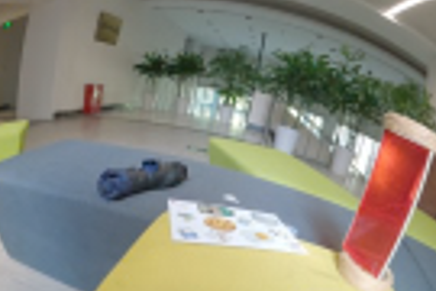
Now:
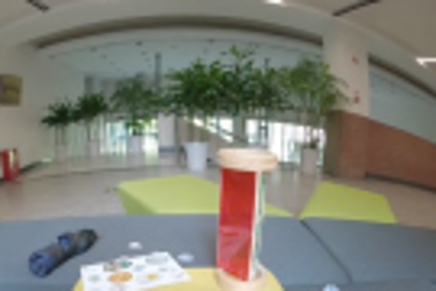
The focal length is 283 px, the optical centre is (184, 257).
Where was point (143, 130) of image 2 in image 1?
[234, 103]
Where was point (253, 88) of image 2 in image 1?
[356, 93]
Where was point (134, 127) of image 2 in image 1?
[227, 96]
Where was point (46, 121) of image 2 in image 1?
[139, 67]
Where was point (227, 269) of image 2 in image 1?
[355, 257]
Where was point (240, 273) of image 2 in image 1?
[373, 266]
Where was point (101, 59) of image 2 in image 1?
[207, 23]
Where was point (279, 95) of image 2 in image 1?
[379, 107]
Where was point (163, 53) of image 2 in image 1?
[269, 34]
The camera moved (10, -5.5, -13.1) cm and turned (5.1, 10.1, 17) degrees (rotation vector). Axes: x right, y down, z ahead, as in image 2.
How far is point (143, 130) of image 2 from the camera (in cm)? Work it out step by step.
In image 1: (234, 103)
Lens distortion: too large to triangulate
Depth ≈ 567.7 cm
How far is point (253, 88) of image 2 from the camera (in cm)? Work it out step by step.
In image 1: (356, 93)
Lens distortion: too large to triangulate
Depth ≈ 359.3 cm
